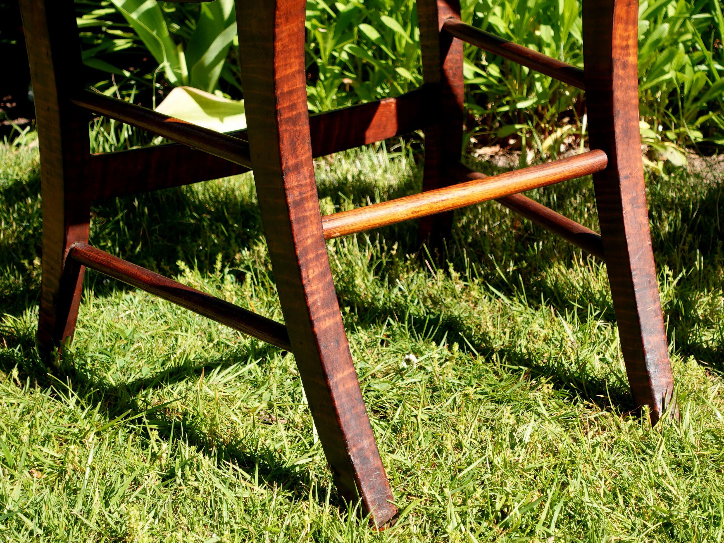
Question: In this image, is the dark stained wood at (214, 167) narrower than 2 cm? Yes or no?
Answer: No

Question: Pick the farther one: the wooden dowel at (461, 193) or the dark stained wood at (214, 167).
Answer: The dark stained wood is more distant.

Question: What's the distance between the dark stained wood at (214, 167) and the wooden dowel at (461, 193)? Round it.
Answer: Best guess: 30 cm.

